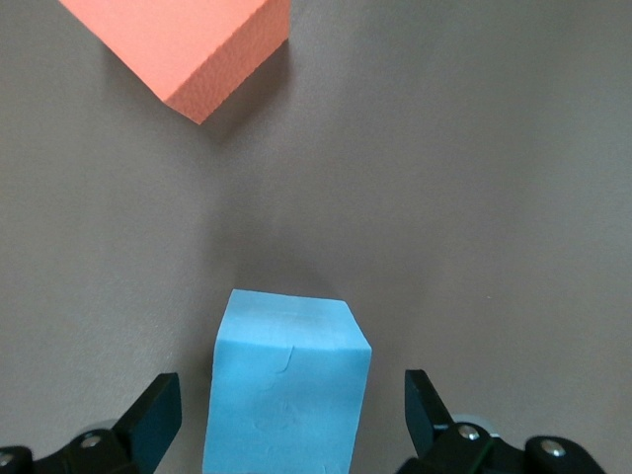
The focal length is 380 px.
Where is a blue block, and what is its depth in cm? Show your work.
Pixel: (292, 355)
Edges: (212, 380), (362, 396)
Span in the image = √((362 - 212)² + (396 - 380)²) = 151 px
Actual span ≈ 5.6 cm
Depth = focal length × actual span / span in the image = 380 × 5.6 / 151 = 14.1 cm
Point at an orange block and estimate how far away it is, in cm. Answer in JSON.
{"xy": [192, 49], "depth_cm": 12.1}
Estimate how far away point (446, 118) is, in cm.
19.4
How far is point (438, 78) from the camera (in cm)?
19.0
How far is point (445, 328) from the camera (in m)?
0.215
